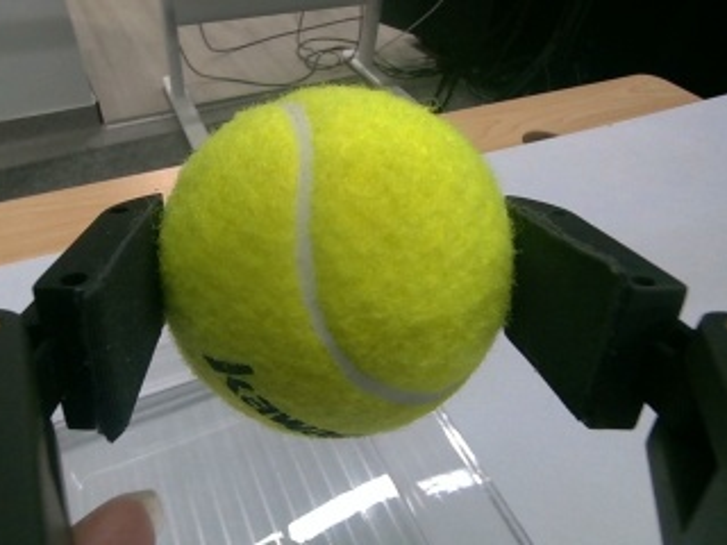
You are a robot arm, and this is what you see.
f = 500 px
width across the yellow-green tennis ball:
3 in
